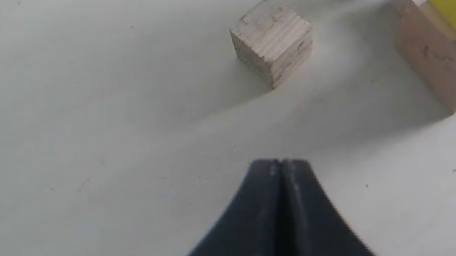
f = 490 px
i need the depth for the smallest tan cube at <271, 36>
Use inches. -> 15.9
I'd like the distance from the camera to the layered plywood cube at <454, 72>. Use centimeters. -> 37.7
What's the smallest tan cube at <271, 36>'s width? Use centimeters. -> 6.4
